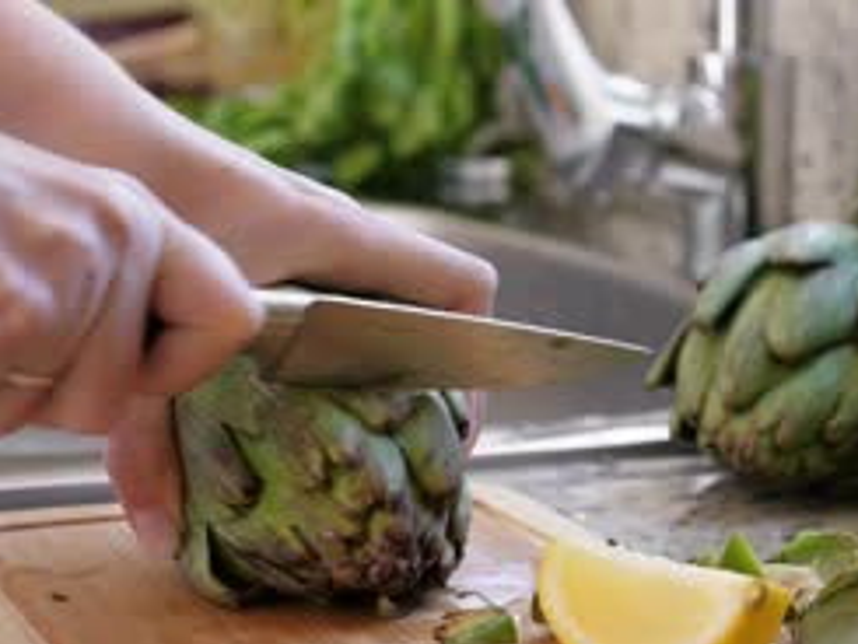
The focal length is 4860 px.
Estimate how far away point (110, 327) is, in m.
1.469
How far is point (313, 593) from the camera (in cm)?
165.2
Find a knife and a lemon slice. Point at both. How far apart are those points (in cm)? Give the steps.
Knife: at (418, 344), depth: about 163.6 cm
Lemon slice: at (656, 617), depth: about 155.3 cm
Difference in the image plane: about 12.0 cm
Depth difference = 163.6 - 155.3 = 8.3 cm
Total distance = sqrt(difference in the image plane^2 + depth difference^2) = sqrt(12.0^2 + 8.3^2) = 14.6 cm
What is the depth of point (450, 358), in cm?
165.1
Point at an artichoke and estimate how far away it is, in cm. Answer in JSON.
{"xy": [320, 488], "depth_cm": 165.5}
